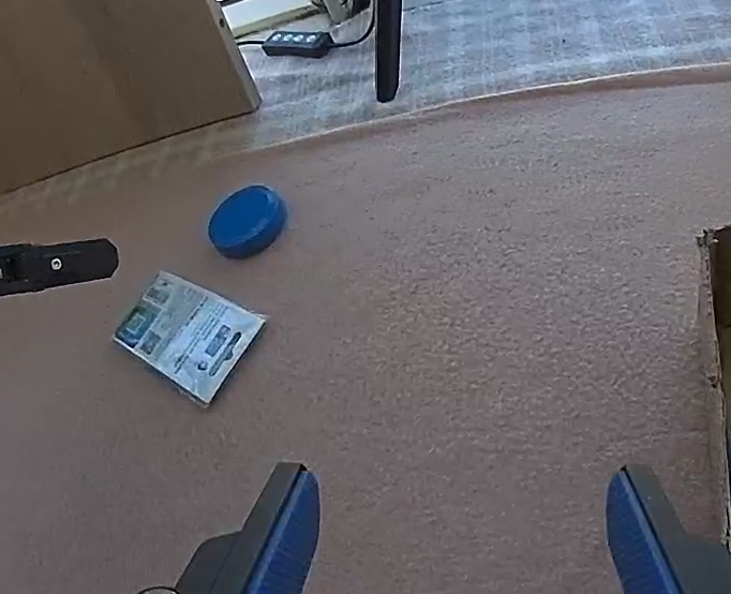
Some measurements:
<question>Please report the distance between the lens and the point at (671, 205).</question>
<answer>0.306m</answer>
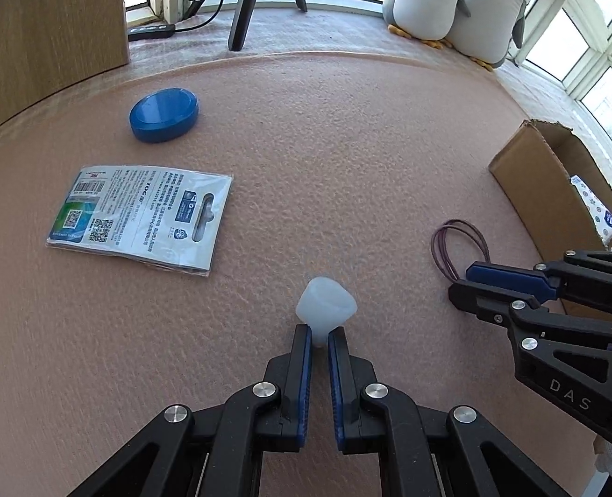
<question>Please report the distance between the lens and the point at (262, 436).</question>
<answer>0.066m</answer>
